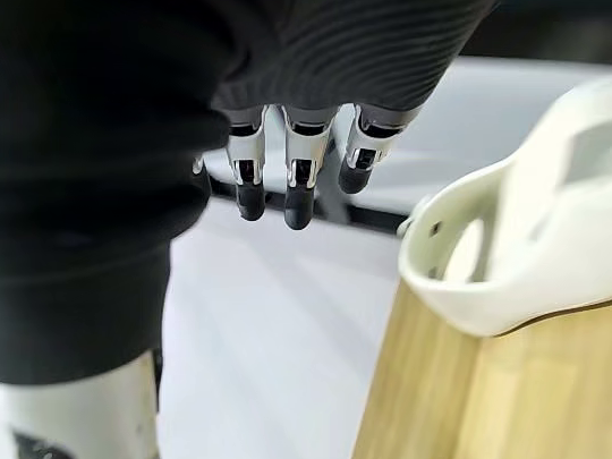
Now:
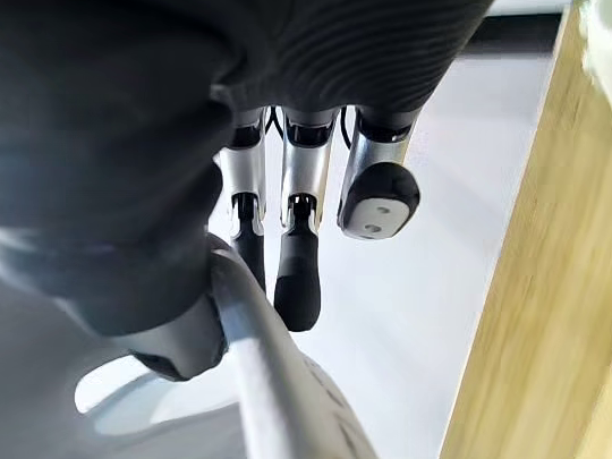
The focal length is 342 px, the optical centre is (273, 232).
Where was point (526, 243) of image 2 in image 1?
[389, 380]
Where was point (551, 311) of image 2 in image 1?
[405, 436]
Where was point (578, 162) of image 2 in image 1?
[421, 326]
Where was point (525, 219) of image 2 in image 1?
[389, 362]
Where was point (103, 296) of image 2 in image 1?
on the gripper
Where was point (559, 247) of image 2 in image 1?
[409, 387]
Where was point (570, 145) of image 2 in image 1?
[416, 313]
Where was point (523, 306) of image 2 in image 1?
[386, 431]
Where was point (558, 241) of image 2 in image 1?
[409, 382]
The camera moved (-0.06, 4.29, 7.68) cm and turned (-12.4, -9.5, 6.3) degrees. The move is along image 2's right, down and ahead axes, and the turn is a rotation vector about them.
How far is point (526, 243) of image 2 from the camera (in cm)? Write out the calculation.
Match in image 1: (389, 380)
Lens distortion: small
Corrected for the turn = (389, 380) rotated by (12.4, 9.5, -6.3) degrees = (459, 290)
Shift in x = 459 − 526 = -67 px
Pixels from centre = 459 − 273 = 186 px
Depth = (focal length × move right − pixels from centre × move ahead) ÷ shift = (342 × (-0.06) − 186 × 7.68) ÷ (-67) = (-20.52 − 1428.48) ÷ (-67) = -1449 ÷ (-67) = 21.6 cm
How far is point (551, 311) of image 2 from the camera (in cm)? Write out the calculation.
Match in image 1: (405, 436)
Lens distortion: small
Corrected for the turn = (405, 436) rotated by (12.4, 9.5, -6.3) degrees = (476, 340)
Shift in x = 476 − 551 = -75 px
Pixels from centre = 476 − 273 = 203 px
Depth = (focal length × move right − pixels from centre × move ahead) ÷ shift = (342 × (-0.06) − 203 × 7.68) ÷ (-75) = (-20.52 − 1559.04) ÷ (-75) = -1579.56 ÷ (-75) = 21.1 cm
